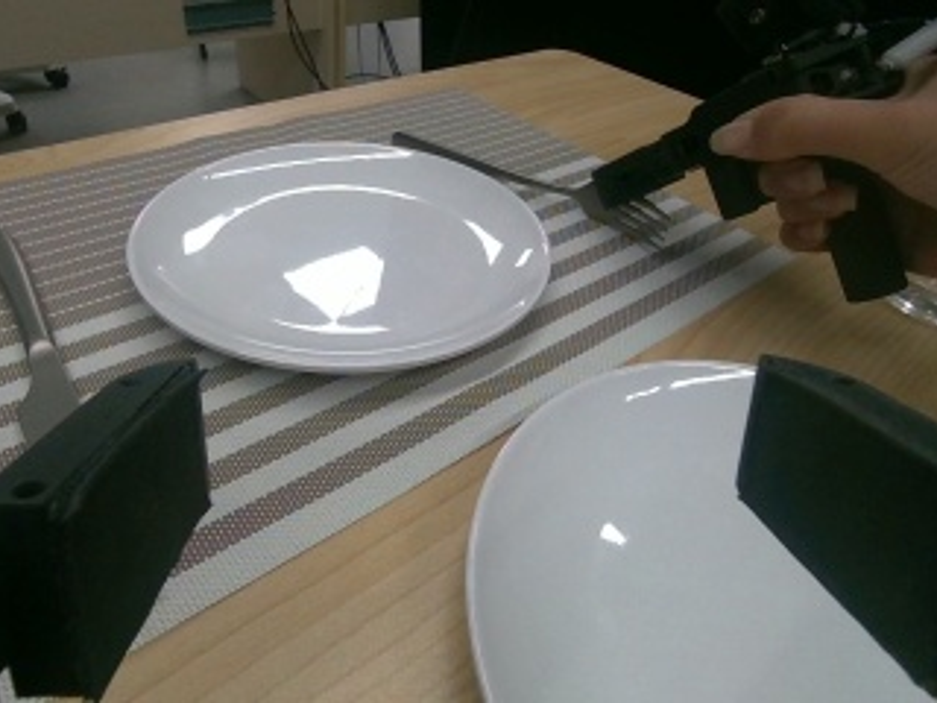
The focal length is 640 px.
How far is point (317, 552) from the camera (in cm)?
20.0
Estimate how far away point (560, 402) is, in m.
0.223
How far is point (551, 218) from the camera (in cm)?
36.9
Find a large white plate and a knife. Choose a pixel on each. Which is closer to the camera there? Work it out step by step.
Large white plate: at (338, 256), depth ~ 31.9 cm
Knife: at (54, 399), depth ~ 23.3 cm
Comparison: 23.3 < 31.9
Closer to the camera: knife
